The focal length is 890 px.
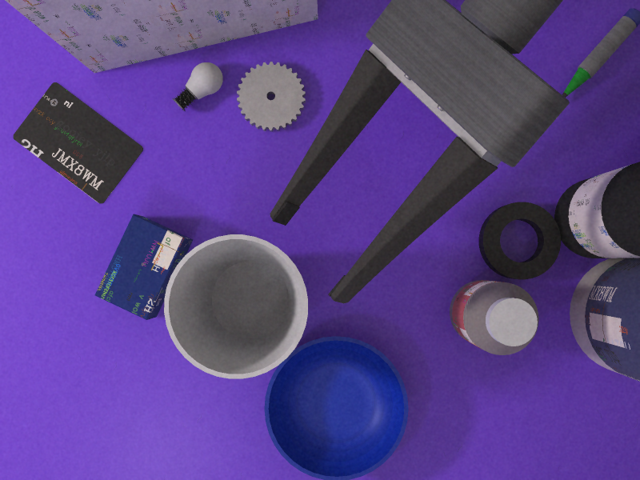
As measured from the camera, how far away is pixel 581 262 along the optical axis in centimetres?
67.0

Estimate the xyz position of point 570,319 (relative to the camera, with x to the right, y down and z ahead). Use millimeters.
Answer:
(187, 59, 667)

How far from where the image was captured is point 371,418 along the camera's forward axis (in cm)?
66.3

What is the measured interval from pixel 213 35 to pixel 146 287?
19.0cm

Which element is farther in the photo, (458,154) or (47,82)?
(47,82)

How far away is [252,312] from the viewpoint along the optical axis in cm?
66.7

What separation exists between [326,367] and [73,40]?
292mm

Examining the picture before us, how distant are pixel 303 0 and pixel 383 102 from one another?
10.8 centimetres

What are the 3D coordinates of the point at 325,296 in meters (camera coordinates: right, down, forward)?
(0.004, 0.042, 0.671)

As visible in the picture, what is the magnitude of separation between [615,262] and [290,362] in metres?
0.242

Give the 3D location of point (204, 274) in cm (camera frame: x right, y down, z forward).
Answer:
(-8.1, 2.4, 62.4)

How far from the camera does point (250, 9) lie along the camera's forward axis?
2.003 ft

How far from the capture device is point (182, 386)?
2.198 ft

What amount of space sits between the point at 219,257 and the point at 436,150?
18.5 cm

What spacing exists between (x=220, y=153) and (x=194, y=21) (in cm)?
10.8

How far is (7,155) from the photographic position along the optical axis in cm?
67.6

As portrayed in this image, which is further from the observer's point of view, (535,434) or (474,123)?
(535,434)

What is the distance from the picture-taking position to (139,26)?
1.938ft

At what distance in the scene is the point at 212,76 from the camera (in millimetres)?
653

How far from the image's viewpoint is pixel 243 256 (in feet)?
2.106
